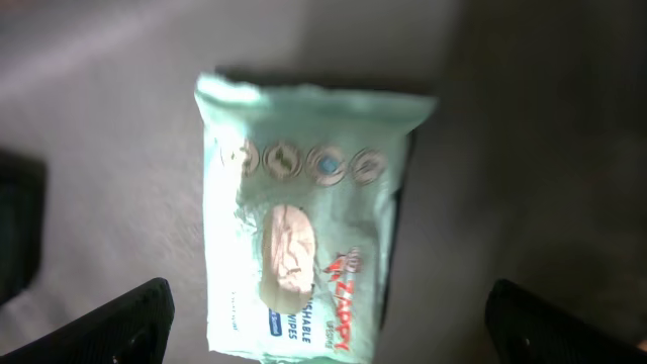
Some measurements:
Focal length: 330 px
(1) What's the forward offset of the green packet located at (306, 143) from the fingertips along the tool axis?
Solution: approximately 4.4 centimeters
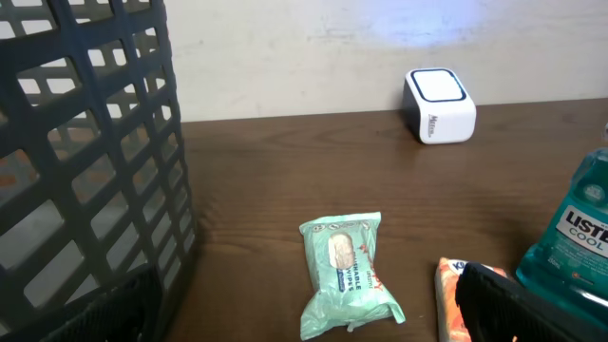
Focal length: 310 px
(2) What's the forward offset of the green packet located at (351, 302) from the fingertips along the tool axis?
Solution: approximately 9.6 centimeters
